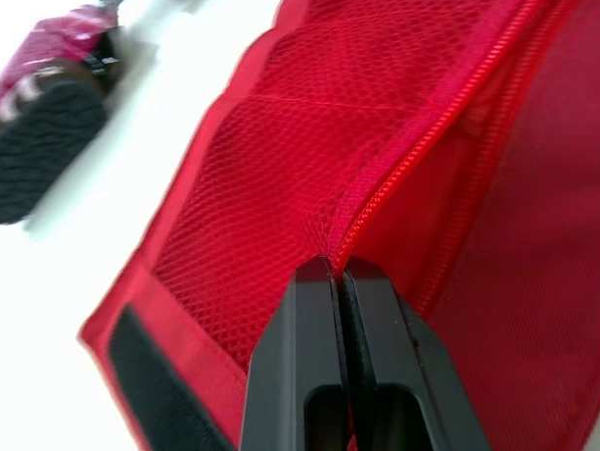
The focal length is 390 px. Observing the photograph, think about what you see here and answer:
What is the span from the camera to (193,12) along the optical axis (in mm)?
302

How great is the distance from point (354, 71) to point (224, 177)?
58mm

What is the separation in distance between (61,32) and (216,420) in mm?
338

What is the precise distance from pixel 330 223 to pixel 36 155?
30.8 centimetres

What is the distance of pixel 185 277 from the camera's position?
0.13 meters

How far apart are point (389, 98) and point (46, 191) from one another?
0.33m

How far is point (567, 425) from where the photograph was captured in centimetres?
9.1

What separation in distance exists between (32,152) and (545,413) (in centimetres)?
36.3

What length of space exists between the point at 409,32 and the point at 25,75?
0.32 metres

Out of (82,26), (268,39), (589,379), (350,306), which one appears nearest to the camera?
(350,306)

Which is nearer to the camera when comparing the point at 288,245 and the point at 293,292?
the point at 293,292

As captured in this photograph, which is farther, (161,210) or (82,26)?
(82,26)

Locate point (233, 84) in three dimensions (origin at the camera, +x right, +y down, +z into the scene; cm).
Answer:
(-2.9, -6.0, 16.5)

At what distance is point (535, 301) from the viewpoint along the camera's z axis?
0.331ft

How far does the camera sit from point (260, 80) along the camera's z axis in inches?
6.02

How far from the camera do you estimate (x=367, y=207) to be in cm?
8.6

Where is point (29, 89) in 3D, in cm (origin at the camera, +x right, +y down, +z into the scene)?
(-20.0, -10.1, 28.0)

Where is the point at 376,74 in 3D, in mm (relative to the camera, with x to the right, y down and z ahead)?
(24, -47, 120)

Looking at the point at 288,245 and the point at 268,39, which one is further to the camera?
the point at 268,39

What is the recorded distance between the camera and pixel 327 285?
7.4 centimetres

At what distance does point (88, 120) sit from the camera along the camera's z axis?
30.7 cm

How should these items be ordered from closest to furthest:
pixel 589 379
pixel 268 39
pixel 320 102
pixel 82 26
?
pixel 589 379
pixel 320 102
pixel 268 39
pixel 82 26

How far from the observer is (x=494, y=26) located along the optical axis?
10.1 cm
